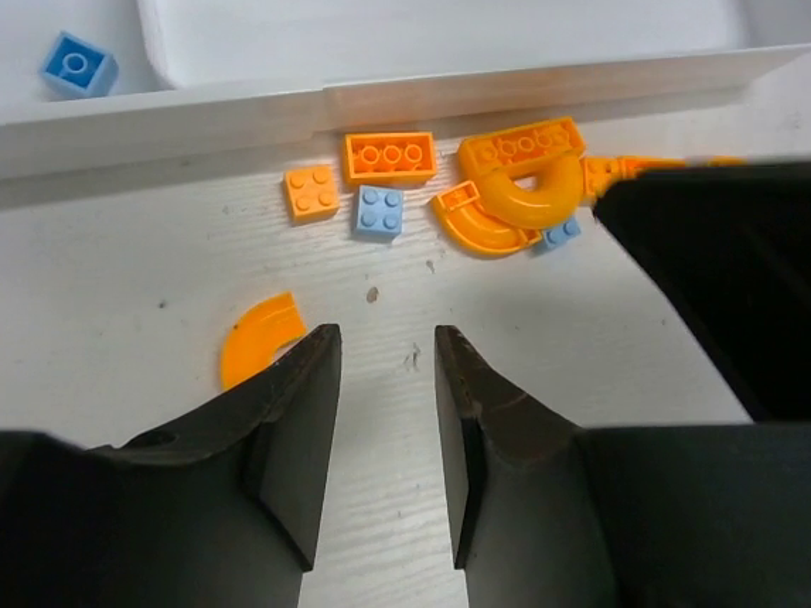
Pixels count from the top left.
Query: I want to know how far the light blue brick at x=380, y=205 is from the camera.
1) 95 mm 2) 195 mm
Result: 2
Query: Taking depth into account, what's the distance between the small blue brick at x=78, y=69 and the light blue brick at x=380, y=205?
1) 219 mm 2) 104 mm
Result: 2
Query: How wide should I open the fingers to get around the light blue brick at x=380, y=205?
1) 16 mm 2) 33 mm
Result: 1
